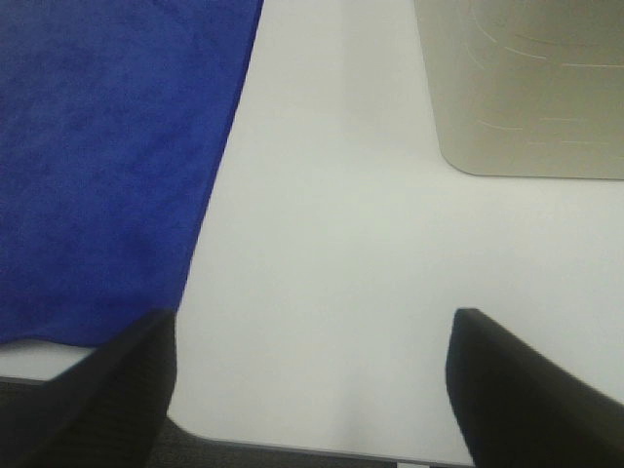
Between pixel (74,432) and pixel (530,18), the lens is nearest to pixel (74,432).
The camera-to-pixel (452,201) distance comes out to 404 mm.
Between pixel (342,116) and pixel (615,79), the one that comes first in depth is pixel (615,79).
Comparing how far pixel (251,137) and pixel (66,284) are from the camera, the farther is pixel (251,137).
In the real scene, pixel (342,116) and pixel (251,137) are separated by 87 mm, point to point.
